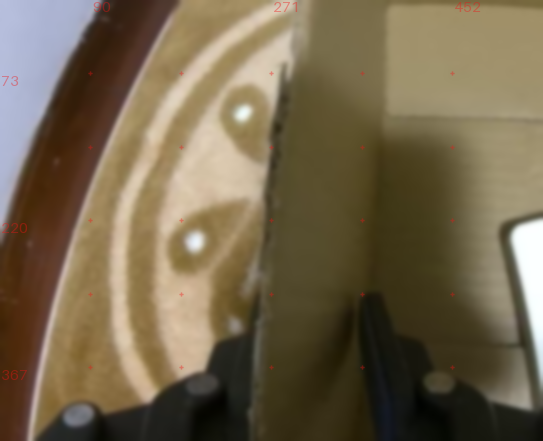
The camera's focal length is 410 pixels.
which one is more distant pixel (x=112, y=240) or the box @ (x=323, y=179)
pixel (x=112, y=240)
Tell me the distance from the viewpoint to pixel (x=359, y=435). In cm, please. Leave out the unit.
14.7
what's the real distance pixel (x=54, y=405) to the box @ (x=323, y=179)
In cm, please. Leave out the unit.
25.6
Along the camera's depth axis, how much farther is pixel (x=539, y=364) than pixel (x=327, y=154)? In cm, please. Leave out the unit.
2.1
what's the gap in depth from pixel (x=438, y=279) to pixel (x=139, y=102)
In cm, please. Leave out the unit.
11.4
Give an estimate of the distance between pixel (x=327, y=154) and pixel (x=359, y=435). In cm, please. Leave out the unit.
11.5
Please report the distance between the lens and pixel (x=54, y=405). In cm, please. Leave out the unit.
23.6
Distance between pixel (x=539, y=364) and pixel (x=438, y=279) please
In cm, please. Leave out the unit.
5.5
